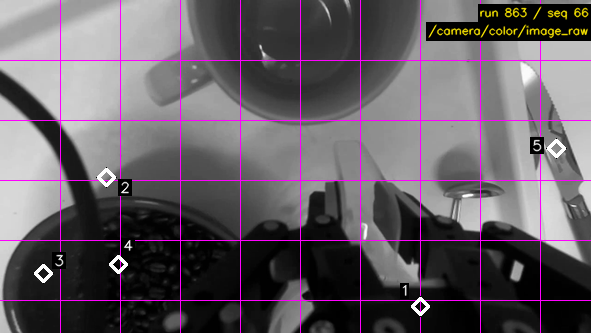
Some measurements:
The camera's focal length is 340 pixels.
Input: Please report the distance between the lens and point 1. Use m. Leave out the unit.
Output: 0.089
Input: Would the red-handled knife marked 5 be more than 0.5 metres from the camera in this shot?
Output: no
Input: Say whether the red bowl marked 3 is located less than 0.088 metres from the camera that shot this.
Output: no
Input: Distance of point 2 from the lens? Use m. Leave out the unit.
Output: 0.235
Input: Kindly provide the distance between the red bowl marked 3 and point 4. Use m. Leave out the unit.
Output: 0.042
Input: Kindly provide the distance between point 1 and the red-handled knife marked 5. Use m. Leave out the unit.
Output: 0.213
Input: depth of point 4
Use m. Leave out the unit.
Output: 0.238
